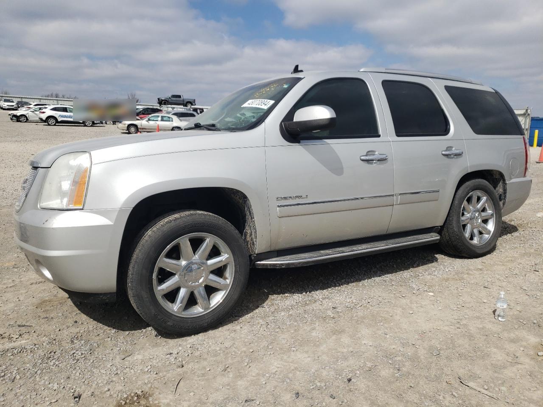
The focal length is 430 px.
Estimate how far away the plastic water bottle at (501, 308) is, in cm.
322.3
